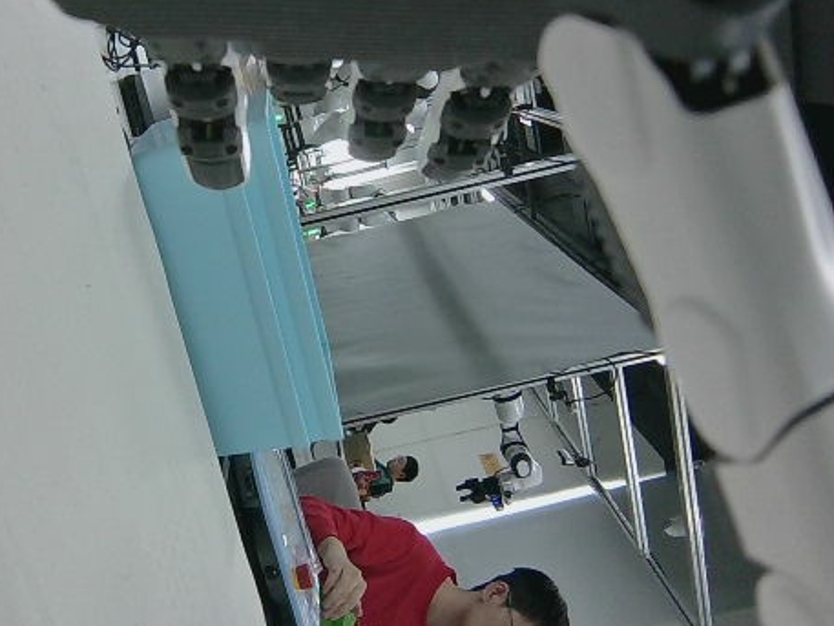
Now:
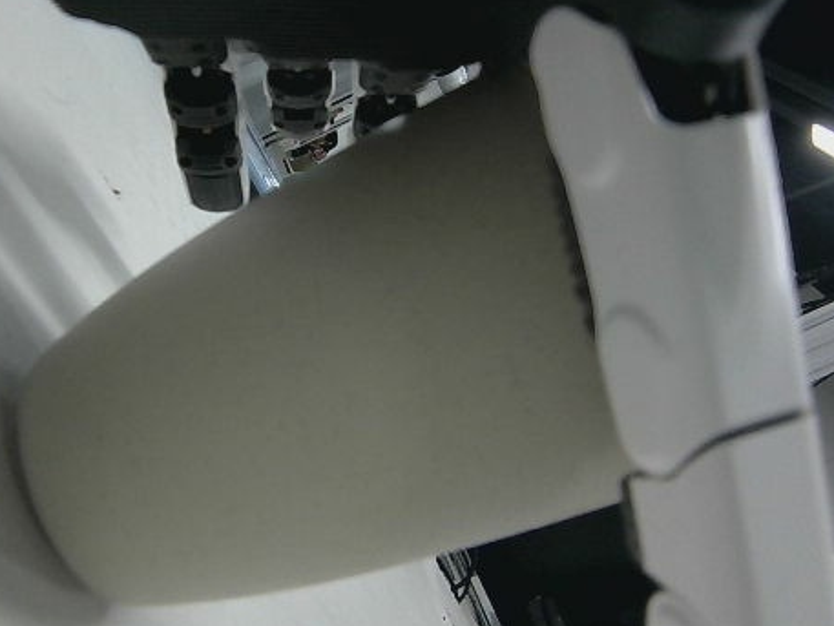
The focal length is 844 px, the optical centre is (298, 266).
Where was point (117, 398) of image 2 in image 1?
out of view
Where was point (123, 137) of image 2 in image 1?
[162, 575]
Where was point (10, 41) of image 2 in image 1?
[106, 546]
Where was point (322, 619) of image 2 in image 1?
out of view
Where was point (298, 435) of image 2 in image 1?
out of view
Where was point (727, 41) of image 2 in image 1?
on the gripper
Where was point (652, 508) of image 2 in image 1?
on the gripper
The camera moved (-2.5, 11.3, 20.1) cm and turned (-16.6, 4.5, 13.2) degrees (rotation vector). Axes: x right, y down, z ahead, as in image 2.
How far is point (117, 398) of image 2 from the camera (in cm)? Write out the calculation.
In image 1: out of view, so can't triangulate
Estimated depth ~ 13.0 cm
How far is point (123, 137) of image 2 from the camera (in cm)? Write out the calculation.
In image 1: (162, 575)
Lens distortion: small
Corrected for the turn = (162, 575) rotated by (16.6, -4.5, -13.2) degrees = (148, 350)
Disparity in y = 350 - 137 = 213 px
Pixels from centre = 350 - 266 = 84 px
Depth = (focal length * move down - pixels from centre * move ahead) / disparity = (844 * 11.3 - 84 * 20.1) / 213 = (9537.2 - 1688.4) / 213 = 7848.8 / 213 = 36.8 cm
